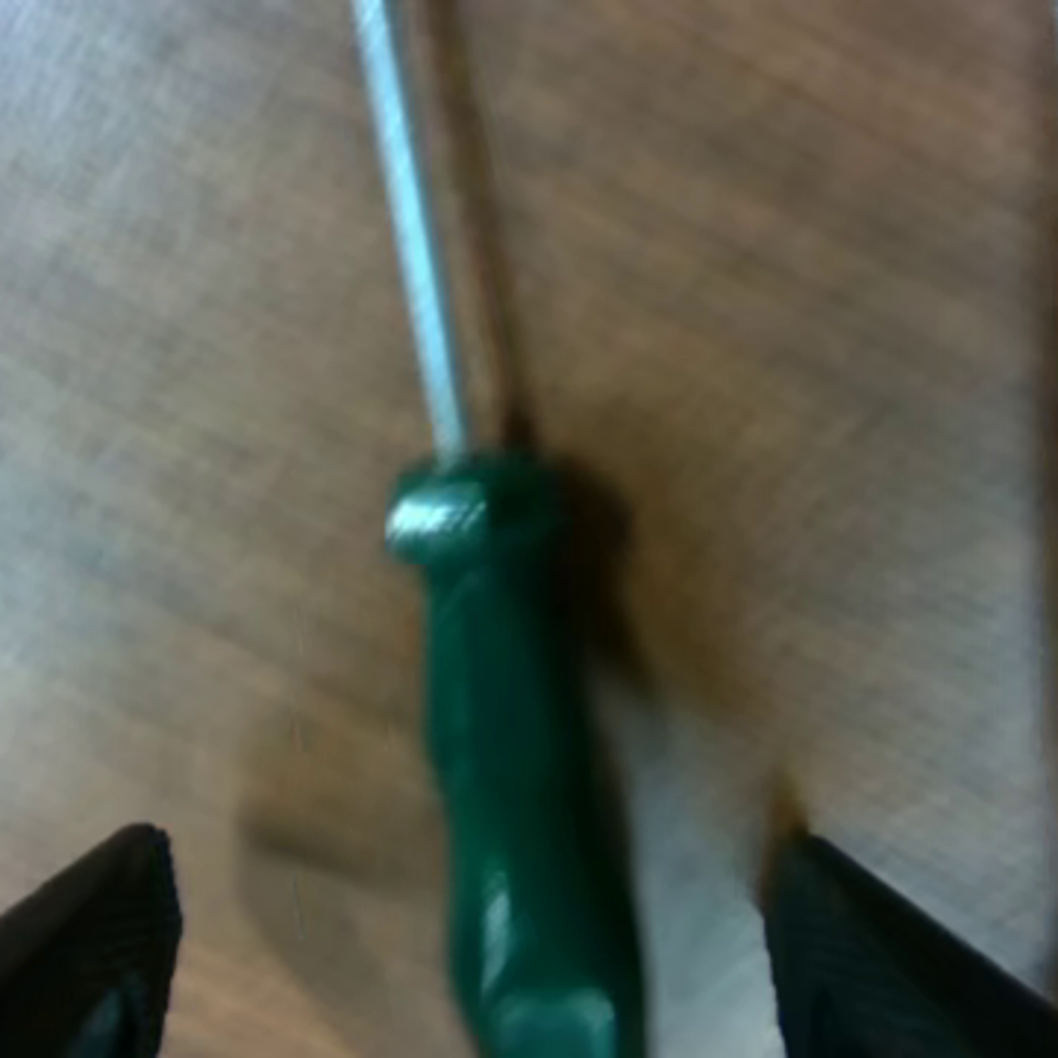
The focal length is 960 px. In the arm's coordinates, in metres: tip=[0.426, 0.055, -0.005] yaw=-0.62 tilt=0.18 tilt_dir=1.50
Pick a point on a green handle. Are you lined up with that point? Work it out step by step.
Green handle: at (548, 965)
Going straight down, the gripper lands at: (468, 875)
Gap right in the image ≈ 0.009 m
Gap up in the image ≈ -0.004 m
Image right, in the arm's axes = (cos(yaw), sin(yaw)) = (cos(-0.62), sin(-0.62)) = (0.814, -0.581)
Image up, in the arm's axes = (-sin(yaw), cos(yaw)) = (0.581, 0.814)
Move = gap right · image right + gap up · image up = 0.009 · (0.814, -0.581) + (-0.004) · (0.581, 0.814) = (0.005, -0.008) m
Goal = tip + move = (0.426, 0.055) + (0.005, -0.008) = (0.431, 0.047) m
Distance to move = √(0.005² + (-0.008)²) = 0.009 m
Lined up (within 0.02 m)? 0.009 < 0.02, so yes
